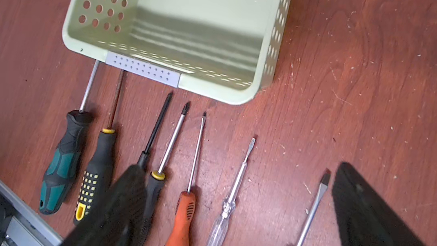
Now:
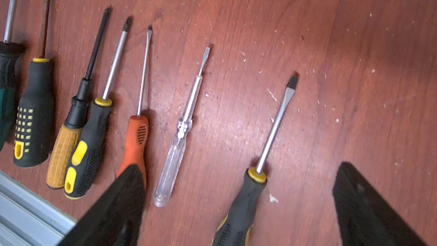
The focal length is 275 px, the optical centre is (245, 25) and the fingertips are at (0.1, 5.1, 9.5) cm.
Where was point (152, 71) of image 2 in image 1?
[203, 152]
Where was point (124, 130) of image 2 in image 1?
[172, 204]
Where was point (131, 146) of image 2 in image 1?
[180, 221]
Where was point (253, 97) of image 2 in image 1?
[290, 188]
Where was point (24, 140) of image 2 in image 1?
[86, 203]
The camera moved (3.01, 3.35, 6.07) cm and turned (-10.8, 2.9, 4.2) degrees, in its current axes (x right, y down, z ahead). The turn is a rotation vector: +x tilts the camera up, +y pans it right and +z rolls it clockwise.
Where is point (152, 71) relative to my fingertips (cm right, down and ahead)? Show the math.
Same point in image 1: (203, 152)
Lens distortion: small
Corrected for the turn = (203, 152) rotated by (10.8, -2.9, -4.2) degrees = (199, 97)
Parallax in x = 199 - 152 = 47 px
Pixels from centre = 199 - 245 = -46 px
Depth = (focal length * move right - pixels from centre * move ahead) / parallax = (275 * 3.01 - (-46) * 6.07) / 47 = (827.75 - (-279.22)) / 47 = 1106.97 / 47 = 23.6 cm
Right of the camera: about -7.9 cm
Down from the camera: about 3.6 cm
From the fingertips = (right, down, depth) - fingertips = (-7.9, 3.6, 23.6) - (0.1, 5.1, 9.5) = (-8.0, -1.5, 14.1) cm
Would closing now pinch that exact spot? no
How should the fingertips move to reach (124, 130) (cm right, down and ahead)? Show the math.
Same point in image 1: (172, 204)
Lens distortion: small
Corrected for the turn = (172, 204) rotated by (10.8, -2.9, -4.2) degrees = (175, 144)
Parallax in x = 175 - 124 = 51 px
Pixels from centre = 175 - 245 = -70 px
Depth = (focal length * move right - pixels from centre * move ahead) / parallax = (275 * 3.01 - (-70) * 6.07) / 51 = (827.75 - (-424.9)) / 51 = 1252.65 / 51 = 24.6 cm
Right of the camera: about -10.8 cm
Down from the camera: about 8.7 cm
From the fingertips = (right, down, depth) - fingertips = (-10.8, 8.7, 24.6) - (0.1, 5.1, 9.5) = (-10.9, 3.6, 15.1) cm
Would closing now pinch that exact spot? no
